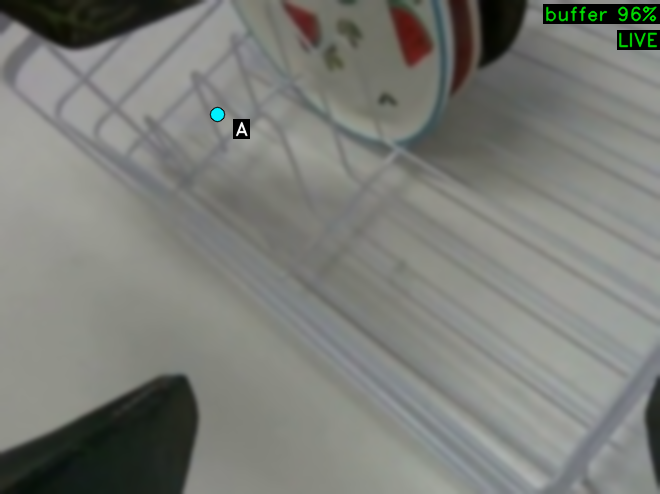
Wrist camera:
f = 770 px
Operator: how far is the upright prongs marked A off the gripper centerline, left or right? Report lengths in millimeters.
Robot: Left 139 millimetres.
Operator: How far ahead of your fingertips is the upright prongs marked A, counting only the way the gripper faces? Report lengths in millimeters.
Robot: 356 millimetres.
